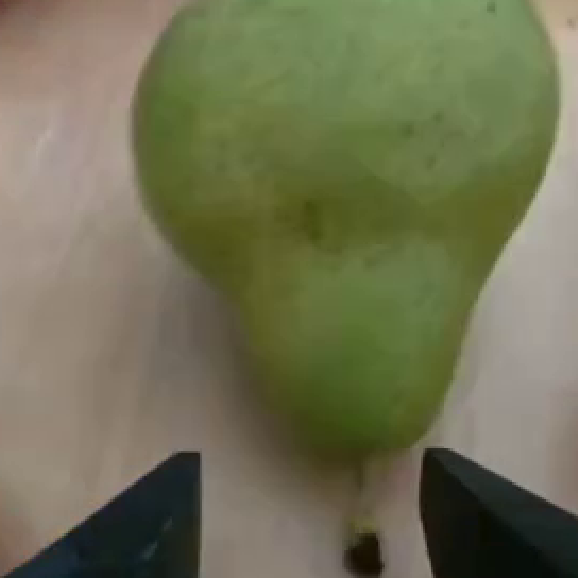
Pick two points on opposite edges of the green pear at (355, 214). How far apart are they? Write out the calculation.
Physical span ≈ 6.4 cm
Edge pixels: (151, 214), (521, 214)
Apparent span = 521 − 151 = 370 px
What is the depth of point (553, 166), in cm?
18.8
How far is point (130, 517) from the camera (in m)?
0.079
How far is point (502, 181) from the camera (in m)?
0.112
